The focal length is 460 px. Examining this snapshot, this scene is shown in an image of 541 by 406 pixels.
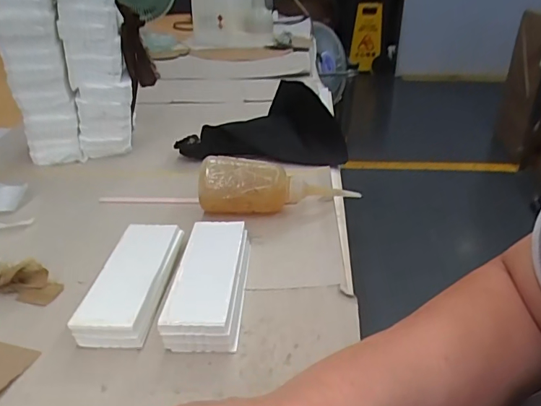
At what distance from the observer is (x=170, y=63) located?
127.3 centimetres

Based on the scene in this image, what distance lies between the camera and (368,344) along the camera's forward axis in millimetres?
280

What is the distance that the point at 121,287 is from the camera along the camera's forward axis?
1.347 feet

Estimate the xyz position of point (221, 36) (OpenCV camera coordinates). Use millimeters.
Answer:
(-154, -521, 1449)

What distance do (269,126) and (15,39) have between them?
0.374 metres

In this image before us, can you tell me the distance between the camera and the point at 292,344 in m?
0.366

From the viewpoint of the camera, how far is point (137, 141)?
0.754 m

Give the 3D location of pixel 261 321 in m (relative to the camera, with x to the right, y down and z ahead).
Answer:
(-0.007, 0.101, 0.395)

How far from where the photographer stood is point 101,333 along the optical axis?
365 millimetres

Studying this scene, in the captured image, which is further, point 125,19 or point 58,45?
point 125,19

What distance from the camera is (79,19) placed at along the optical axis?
1.970 feet

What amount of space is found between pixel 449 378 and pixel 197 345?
18.7 cm

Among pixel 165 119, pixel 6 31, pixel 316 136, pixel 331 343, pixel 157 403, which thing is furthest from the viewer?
pixel 165 119

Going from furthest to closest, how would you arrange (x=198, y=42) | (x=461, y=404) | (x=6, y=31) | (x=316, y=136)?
(x=198, y=42) → (x=316, y=136) → (x=6, y=31) → (x=461, y=404)

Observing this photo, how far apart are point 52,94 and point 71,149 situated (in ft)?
0.297

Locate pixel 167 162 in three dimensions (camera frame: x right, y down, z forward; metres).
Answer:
(-0.156, -0.061, 0.704)

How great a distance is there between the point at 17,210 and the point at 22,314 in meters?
0.205

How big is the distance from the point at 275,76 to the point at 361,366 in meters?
0.946

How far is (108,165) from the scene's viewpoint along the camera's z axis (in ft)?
2.334

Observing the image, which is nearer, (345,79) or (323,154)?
(323,154)

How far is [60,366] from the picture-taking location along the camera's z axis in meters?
0.360

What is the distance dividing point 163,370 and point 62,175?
41.9cm

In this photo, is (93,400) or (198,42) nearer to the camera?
(93,400)
